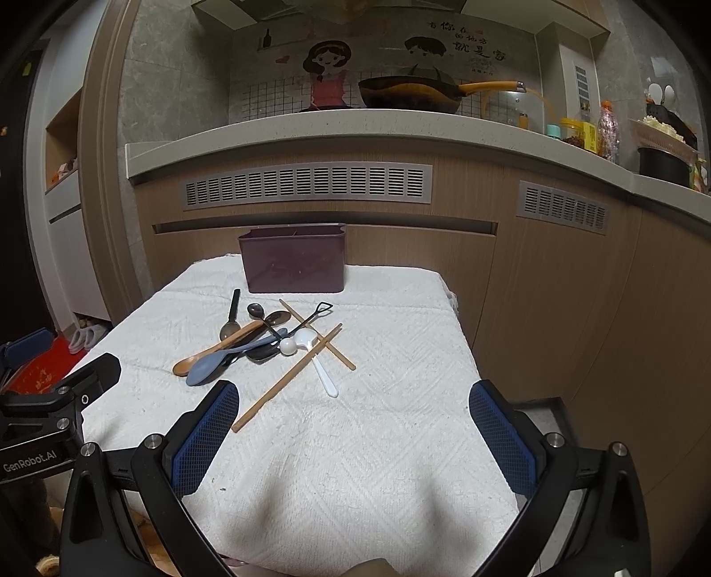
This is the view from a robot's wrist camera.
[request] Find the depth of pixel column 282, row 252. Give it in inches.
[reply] Pixel column 282, row 252 has a depth from the camera of 17.5 inches.
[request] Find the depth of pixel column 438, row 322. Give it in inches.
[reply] Pixel column 438, row 322 has a depth from the camera of 15.5 inches.
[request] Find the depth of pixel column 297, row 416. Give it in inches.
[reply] Pixel column 297, row 416 has a depth from the camera of 9.6 inches.
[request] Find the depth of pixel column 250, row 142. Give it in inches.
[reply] Pixel column 250, row 142 has a depth from the camera of 18.4 inches.
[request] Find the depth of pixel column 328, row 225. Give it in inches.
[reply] Pixel column 328, row 225 has a depth from the camera of 19.6 inches.
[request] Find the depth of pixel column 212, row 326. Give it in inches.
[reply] Pixel column 212, row 326 has a depth from the camera of 15.0 inches.
